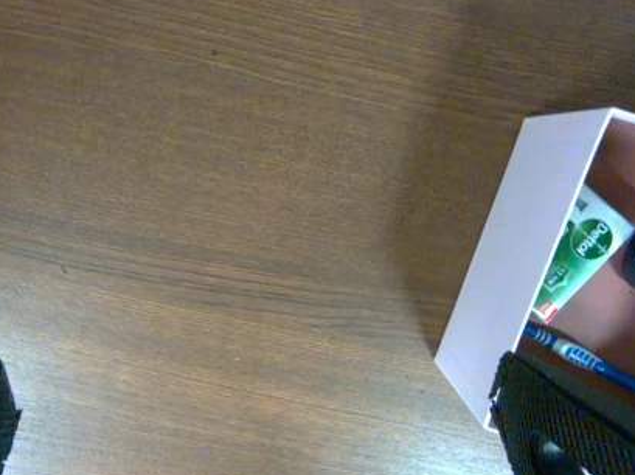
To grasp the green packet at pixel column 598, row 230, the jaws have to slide right.
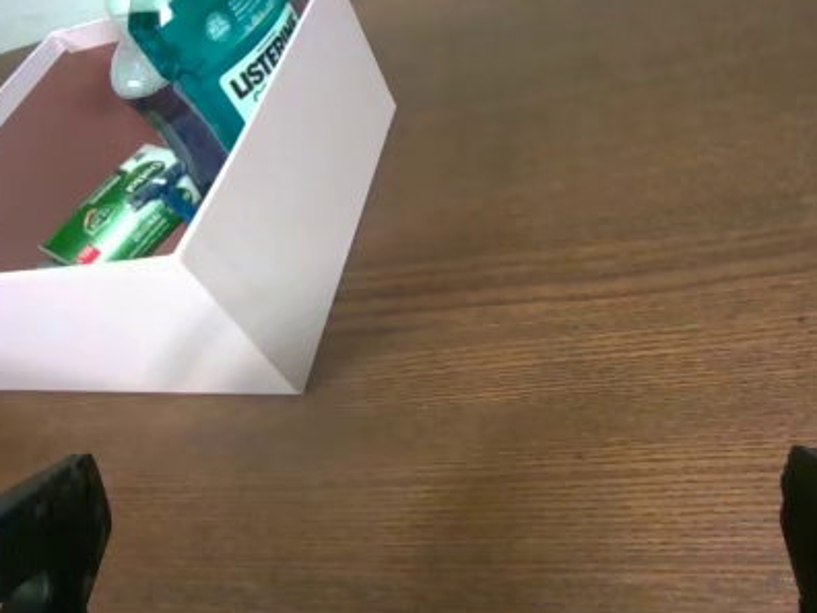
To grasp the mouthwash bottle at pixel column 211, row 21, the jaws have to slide left.
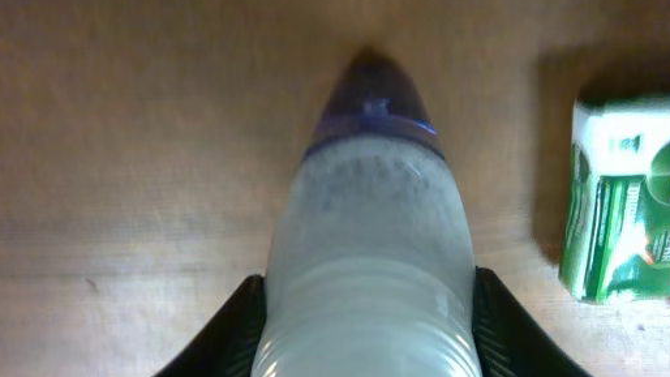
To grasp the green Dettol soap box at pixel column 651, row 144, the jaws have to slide right.
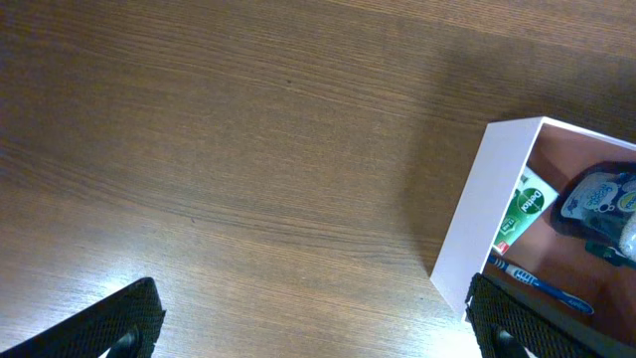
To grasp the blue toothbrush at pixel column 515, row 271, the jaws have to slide right.
